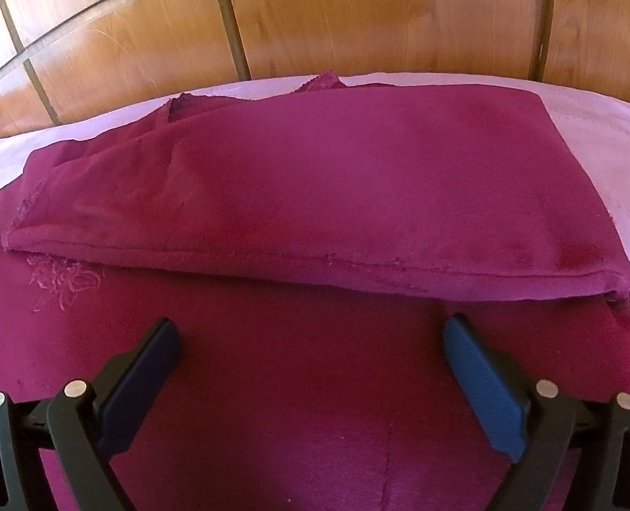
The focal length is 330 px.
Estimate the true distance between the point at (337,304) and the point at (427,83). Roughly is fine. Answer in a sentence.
The distance separating the point at (337,304) and the point at (427,83) is roughly 27 cm.
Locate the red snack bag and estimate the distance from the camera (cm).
I don't see a red snack bag.
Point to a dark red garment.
(309,204)
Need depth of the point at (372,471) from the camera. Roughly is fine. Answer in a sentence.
The camera is separated from the point at (372,471) by 8 cm.
